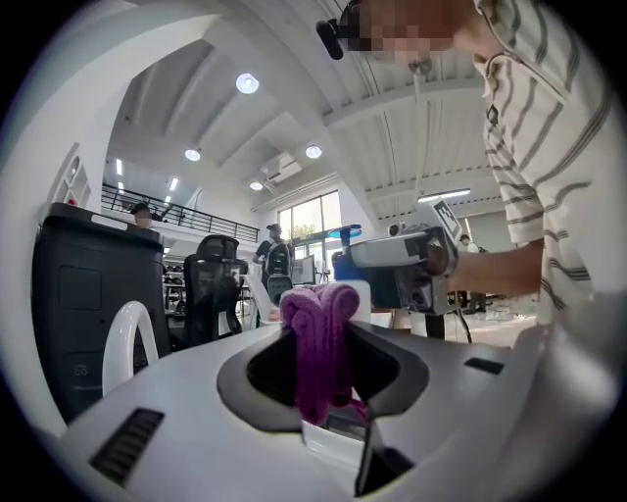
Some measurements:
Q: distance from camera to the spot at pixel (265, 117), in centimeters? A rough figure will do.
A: About 344 centimeters
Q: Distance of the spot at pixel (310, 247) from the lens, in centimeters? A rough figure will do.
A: About 604 centimeters
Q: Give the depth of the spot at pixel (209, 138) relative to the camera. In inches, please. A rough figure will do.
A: About 145 inches
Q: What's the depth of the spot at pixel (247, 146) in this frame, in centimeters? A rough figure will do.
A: About 431 centimeters
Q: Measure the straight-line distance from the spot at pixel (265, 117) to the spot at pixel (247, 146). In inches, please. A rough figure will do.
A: About 51 inches
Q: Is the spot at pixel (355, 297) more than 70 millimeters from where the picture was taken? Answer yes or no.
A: Yes
